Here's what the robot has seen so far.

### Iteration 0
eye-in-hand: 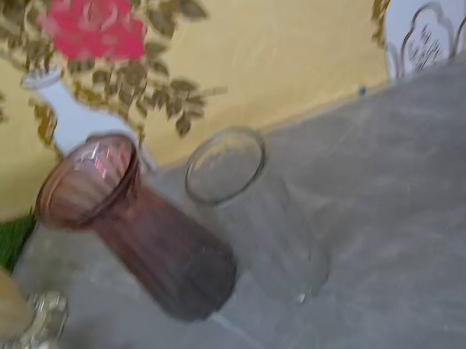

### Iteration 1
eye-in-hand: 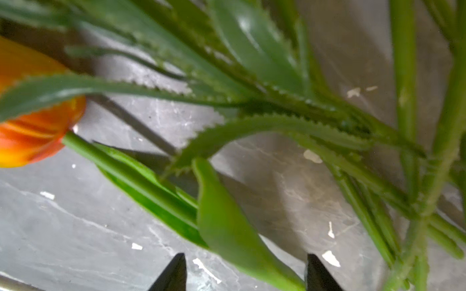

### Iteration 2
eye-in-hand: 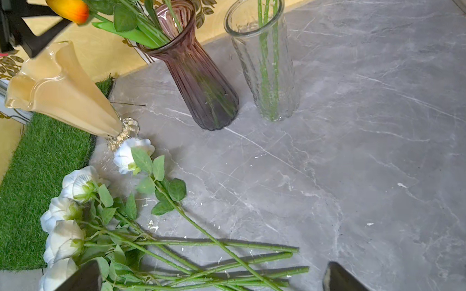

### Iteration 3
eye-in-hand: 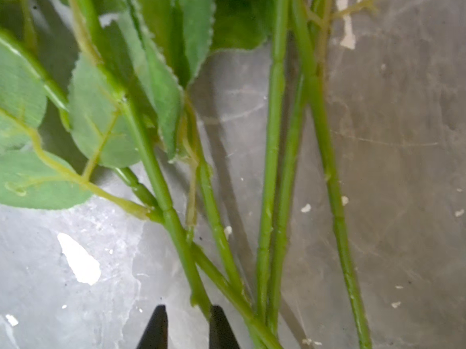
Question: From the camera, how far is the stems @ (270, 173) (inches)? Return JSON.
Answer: {"result_in": 4.8}

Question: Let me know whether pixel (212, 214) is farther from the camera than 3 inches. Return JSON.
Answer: {"result": true}

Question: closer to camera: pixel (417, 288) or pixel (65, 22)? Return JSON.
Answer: {"result": "pixel (65, 22)"}

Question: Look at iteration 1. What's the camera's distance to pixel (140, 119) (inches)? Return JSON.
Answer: {"result_in": 3.6}

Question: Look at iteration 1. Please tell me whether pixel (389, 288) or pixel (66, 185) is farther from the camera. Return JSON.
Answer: {"result": "pixel (389, 288)"}

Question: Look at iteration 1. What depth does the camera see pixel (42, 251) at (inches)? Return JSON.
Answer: {"result_in": 5.3}

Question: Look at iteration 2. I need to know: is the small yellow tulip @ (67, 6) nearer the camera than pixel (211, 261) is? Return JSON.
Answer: {"result": true}

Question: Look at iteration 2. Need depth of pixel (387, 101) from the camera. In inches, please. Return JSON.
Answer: {"result_in": 15.9}

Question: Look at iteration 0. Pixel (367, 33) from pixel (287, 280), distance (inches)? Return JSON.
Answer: {"result_in": 14.6}

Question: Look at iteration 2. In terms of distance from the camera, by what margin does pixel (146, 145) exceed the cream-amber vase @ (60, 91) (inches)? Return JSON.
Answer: {"result_in": 4.7}

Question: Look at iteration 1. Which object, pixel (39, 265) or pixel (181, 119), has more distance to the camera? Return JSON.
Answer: {"result": "pixel (39, 265)"}

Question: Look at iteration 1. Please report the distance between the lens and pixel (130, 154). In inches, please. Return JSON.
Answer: {"result_in": 3.9}

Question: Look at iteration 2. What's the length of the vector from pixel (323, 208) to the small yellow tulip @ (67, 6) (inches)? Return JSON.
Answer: {"result_in": 16.0}

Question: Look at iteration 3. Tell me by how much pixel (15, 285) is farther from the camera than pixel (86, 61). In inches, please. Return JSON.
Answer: {"result_in": 1.1}

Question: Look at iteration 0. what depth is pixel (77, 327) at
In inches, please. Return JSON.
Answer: {"result_in": 20.7}

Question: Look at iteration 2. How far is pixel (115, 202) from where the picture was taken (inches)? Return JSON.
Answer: {"result_in": 18.5}

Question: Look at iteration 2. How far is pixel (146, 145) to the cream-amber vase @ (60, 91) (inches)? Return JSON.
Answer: {"result_in": 7.1}

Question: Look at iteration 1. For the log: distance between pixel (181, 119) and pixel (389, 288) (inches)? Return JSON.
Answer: {"result_in": 6.0}

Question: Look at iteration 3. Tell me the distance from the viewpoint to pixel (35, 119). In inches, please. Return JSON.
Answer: {"result_in": 3.3}

